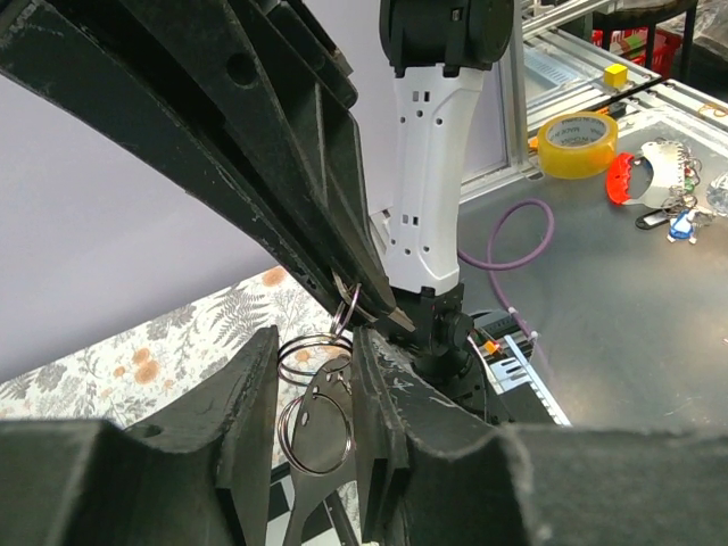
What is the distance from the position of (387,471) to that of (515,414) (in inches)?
18.68

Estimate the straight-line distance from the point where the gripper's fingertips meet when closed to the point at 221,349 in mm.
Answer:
583

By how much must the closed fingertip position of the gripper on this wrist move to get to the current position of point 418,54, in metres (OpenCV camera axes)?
(0.056, -0.196, 0.250)

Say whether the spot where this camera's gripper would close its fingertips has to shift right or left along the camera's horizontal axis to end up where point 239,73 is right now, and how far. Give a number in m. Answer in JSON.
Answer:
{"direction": "left", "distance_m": 0.018}

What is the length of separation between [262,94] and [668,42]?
2035 mm

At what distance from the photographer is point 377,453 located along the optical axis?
0.297 feet

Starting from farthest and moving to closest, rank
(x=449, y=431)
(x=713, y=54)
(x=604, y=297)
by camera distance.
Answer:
1. (x=713, y=54)
2. (x=604, y=297)
3. (x=449, y=431)

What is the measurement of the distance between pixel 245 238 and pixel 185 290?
0.14m

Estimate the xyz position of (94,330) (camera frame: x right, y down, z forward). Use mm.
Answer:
(-452, 97, 785)

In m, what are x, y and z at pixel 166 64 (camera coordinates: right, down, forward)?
(-0.051, -0.054, 0.122)

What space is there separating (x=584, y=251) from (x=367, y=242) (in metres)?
0.55

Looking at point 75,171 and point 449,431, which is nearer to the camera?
point 449,431

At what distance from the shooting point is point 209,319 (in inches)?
29.21

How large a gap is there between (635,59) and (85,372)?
2.01 m

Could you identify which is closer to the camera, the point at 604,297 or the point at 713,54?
the point at 604,297

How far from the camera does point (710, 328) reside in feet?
1.72

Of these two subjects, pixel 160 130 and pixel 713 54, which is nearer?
pixel 160 130

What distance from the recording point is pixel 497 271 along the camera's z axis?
25.53 inches

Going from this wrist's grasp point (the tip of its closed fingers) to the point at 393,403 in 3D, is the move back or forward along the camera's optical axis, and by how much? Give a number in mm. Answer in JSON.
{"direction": "back", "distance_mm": 61}

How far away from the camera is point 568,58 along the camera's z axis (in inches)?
38.61

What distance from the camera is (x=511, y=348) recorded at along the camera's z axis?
56.9 cm

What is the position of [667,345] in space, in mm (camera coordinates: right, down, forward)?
(311, 75, 524)

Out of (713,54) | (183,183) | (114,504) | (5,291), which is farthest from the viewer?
(713,54)

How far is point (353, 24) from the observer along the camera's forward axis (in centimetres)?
61.5

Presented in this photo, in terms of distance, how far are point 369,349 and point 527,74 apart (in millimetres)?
999

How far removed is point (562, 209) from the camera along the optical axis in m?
0.70

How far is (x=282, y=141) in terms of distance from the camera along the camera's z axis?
129 mm
